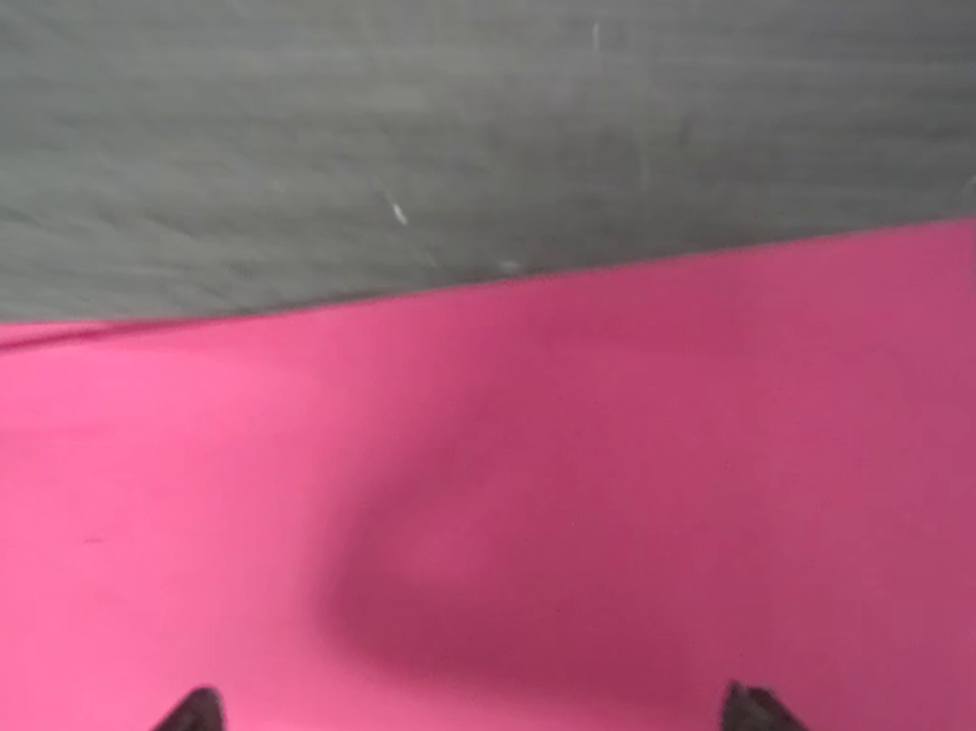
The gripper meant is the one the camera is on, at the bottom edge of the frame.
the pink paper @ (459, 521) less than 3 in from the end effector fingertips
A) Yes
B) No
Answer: A) Yes
